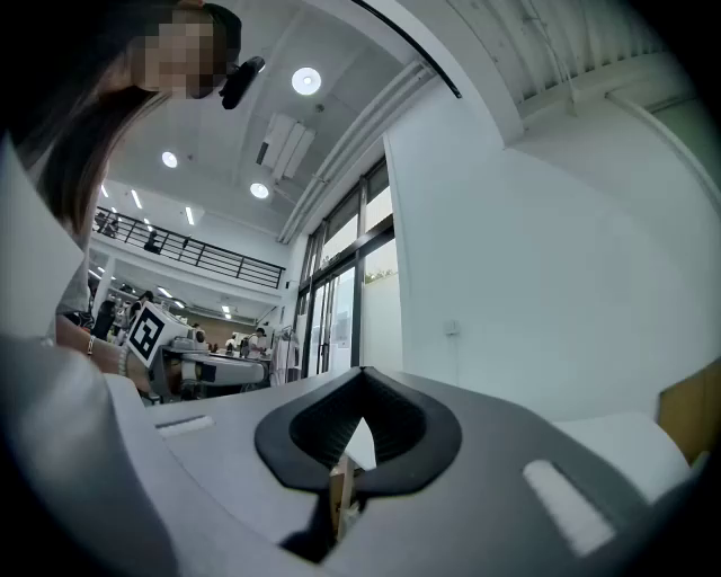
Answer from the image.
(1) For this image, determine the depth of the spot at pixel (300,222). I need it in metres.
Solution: 4.844 metres.
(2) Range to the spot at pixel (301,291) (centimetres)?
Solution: 408.0 centimetres.
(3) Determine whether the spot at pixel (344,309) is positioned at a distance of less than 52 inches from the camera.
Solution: No.
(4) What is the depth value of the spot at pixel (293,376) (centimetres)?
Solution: 324.3 centimetres.
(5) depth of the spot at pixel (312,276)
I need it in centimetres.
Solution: 361.8 centimetres.
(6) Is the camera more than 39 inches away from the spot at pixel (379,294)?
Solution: Yes.
